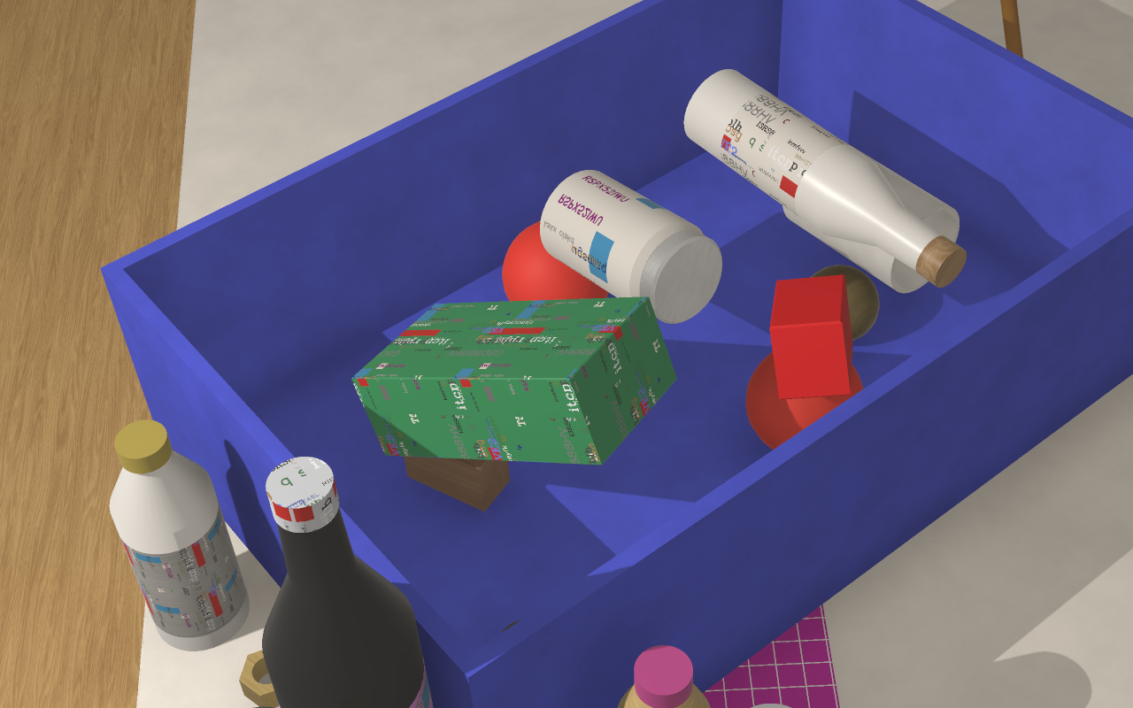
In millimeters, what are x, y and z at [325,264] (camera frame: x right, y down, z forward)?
(-170, -63, 1122)

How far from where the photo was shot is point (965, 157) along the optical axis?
120.3 cm

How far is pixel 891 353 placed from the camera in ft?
3.795

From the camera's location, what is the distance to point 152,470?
0.911 metres

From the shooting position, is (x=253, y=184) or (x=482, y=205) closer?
(x=482, y=205)

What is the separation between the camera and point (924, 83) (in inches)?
47.24

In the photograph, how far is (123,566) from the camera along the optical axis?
2017 mm

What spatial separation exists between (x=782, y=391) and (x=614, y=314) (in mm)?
118

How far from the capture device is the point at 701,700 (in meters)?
0.831

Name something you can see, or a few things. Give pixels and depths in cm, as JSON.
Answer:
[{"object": "bottle", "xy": [335, 608], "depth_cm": 74.1}, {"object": "jar", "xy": [630, 245], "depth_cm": 103.7}]

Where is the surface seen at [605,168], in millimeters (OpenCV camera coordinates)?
(30, -147, 1261)

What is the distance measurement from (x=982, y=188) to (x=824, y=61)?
17.2cm

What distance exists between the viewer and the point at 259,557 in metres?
1.046

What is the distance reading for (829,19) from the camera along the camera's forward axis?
125.2 cm

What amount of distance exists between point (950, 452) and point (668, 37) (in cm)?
40.9

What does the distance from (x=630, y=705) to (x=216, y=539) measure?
0.944 feet

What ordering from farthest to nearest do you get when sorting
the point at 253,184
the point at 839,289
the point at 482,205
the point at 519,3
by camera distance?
the point at 519,3, the point at 253,184, the point at 482,205, the point at 839,289

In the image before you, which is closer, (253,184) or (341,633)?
(341,633)
